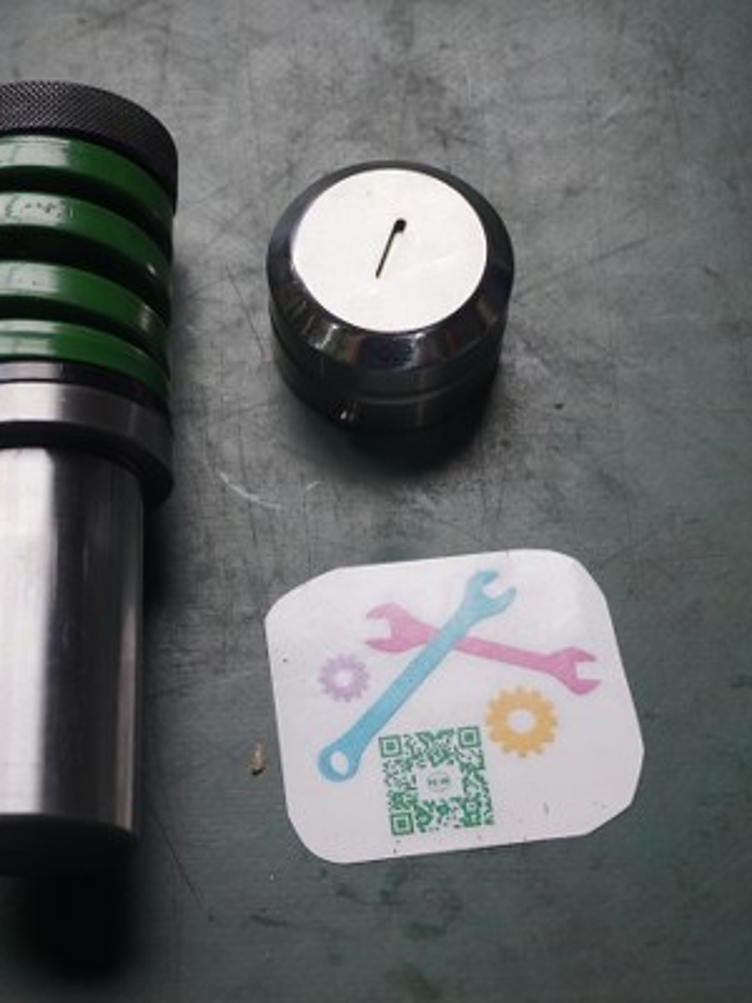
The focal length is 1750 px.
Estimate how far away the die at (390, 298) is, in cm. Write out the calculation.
Opposite edges: (390, 160), (390, 433)
Actual span parallel to the image plane: about 5.8 cm
Span in pixels = 433 - 160 = 273 px
Depth = focal length * actual span / span in pixels = 1750 * 5.8 / 273 = 37.2 cm
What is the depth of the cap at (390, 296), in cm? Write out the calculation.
Opposite edges: (390, 160), (390, 432)
Actual span parallel to the image plane: about 5.8 cm
Span in pixels = 432 - 160 = 272 px
Depth = focal length * actual span / span in pixels = 1750 * 5.8 / 272 = 37.3 cm
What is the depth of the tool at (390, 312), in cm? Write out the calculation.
Opposite edges: (390, 160), (390, 432)
Actual span parallel to the image plane: about 5.8 cm
Span in pixels = 432 - 160 = 272 px
Depth = focal length * actual span / span in pixels = 1750 * 5.8 / 272 = 37.3 cm
